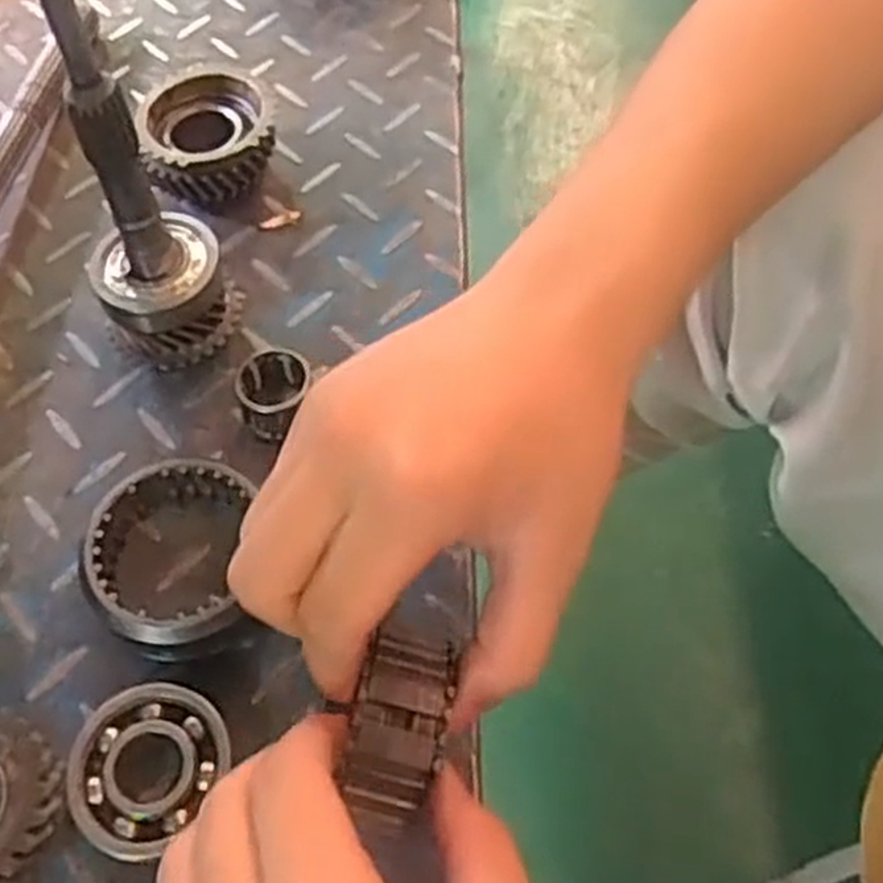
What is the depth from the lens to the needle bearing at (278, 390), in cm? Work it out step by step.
Edges: (273, 348), (274, 443)
Real size across the view ≈ 3.7 cm
Apparent size = √((274 − 273)² + (443 − 348)²) = 95 px
Focal length ≈ 1020 px
Distance = focal length × real size ÷ apparent size = 1020 × 3.7 ÷ 95 = 39.7 cm
